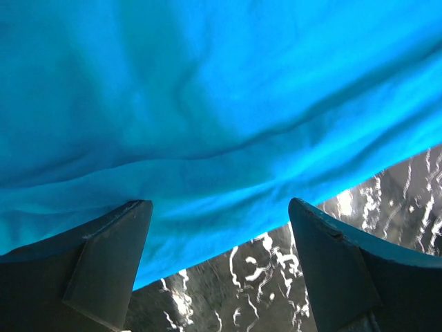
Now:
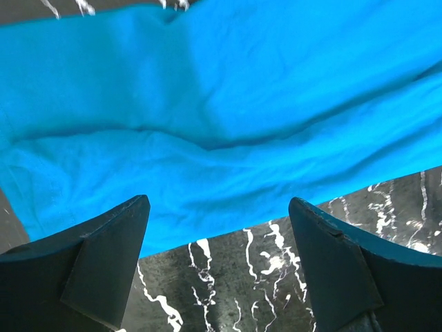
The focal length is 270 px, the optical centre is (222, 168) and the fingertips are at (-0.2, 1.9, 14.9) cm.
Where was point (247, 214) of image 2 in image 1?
[241, 229]
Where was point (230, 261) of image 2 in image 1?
[211, 275]
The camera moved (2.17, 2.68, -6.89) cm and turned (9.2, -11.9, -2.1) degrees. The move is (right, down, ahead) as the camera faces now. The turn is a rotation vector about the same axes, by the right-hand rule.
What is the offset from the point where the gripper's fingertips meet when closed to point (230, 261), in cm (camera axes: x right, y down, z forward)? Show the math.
Same point in image 1: (211, 275)
Lens distortion: small
Corrected for the turn = (211, 275) rotated by (-9.2, 11.9, 2.1) degrees = (264, 331)
Shift in y = 331 − 261 = 70 px
Pixels from centre = 331 − 168 = 163 px
Depth = (focal length × move down − pixels from centre × move ahead) ÷ shift = (270 × 2.68 − 163 × (-6.89)) ÷ 70 = (723.6 − (-1123.07)) ÷ 70 = 1846.67 ÷ 70 = 26.4 cm
Right of the camera = (x − centre x) × depth ÷ focal length = (230 − 222) × 26.4 ÷ 270 = 0.8 cm
Down from the camera = (y − centre y) × depth ÷ focal length = (261 − 168) × 26.4 ÷ 270 = 9.1 cm
From the fingertips = (right, down, depth) − fingertips = (0.8, 9.1, 26.4) − (-0.2, 1.9, 14.9) = (1.0, 7.2, 11.5) cm
Between the fingers? no
